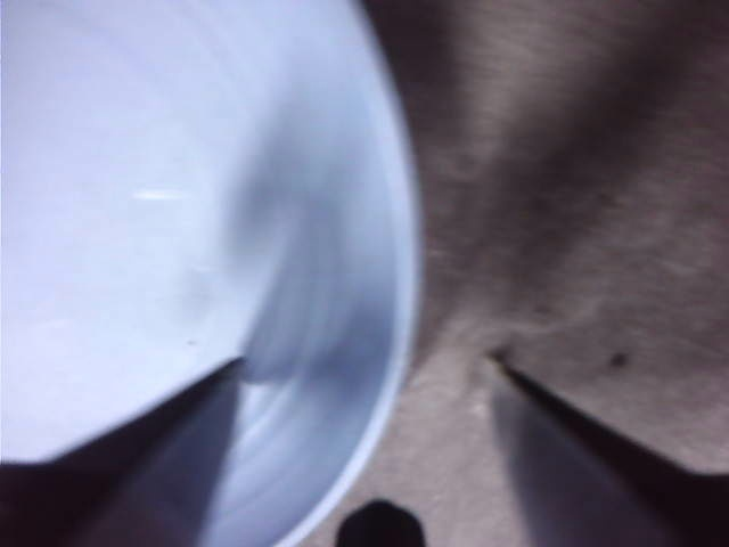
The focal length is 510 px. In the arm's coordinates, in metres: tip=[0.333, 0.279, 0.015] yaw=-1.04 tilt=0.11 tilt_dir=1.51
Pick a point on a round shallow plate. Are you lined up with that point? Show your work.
Round shallow plate: pixel (209, 207)
Going straight down, the gripper lands at: (372, 371)
Offset right in the picture ≈ -0.040 m
Offset up in the picture ≈ 0.042 m
Picture right, in the arm's axes = (cos(yaw), sin(yaw)) = (cos(-1.04), sin(-1.04)) = (0.506, -0.862)
Picture up, in the arm's axes = (-sin(yaw), cos(yaw)) = (0.862, 0.506)
Move = offset right × picture right + offset up × picture up = -0.040 × (0.506, -0.862) + 0.042 × (0.862, 0.506) = (0.016, 0.056) m
Target = tip + move = (0.333, 0.279) + (0.016, 0.056) = (0.349, 0.335) m
Distance to move = √(0.016² + 0.056²) = 0.058 m
Lined up (within 0.02 m)? 0.058 ≥ 0.02, so no
